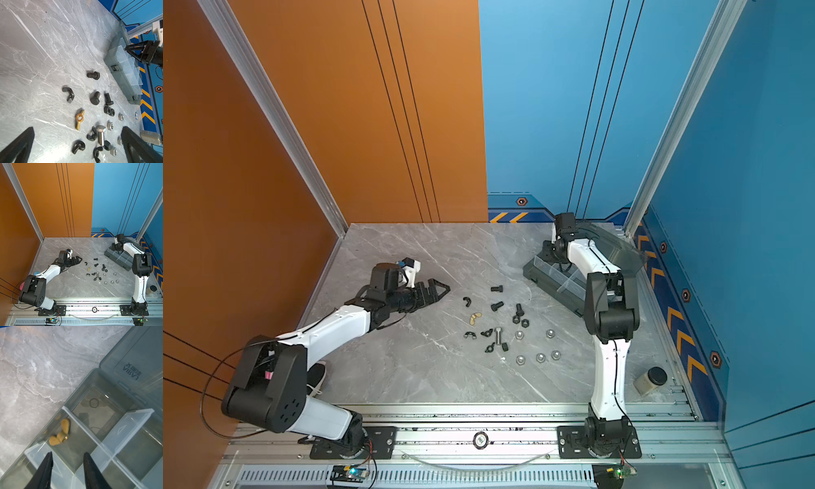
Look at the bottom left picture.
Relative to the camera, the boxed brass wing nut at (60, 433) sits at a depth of 0.144 m.
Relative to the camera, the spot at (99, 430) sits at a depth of 0.159 m.
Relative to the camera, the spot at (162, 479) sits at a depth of 0.133 m.
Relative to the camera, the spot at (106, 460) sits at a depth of 0.101 m.
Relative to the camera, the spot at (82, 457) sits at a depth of 0.152 m.
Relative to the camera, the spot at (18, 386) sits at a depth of 0.169 m.
